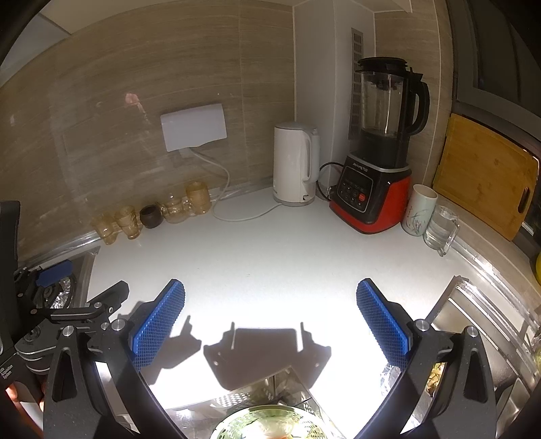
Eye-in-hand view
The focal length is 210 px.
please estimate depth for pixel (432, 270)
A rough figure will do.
Approx. 41 cm
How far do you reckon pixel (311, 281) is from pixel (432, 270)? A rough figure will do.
Approx. 33 cm
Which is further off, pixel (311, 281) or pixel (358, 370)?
Pixel (311, 281)
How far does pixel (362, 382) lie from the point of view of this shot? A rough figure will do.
Approx. 24 cm
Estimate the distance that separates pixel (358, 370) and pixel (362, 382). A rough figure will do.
Approx. 2 cm
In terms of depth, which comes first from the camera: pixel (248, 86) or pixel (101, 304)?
Pixel (101, 304)
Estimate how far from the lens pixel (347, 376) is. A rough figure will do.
Approx. 25 cm
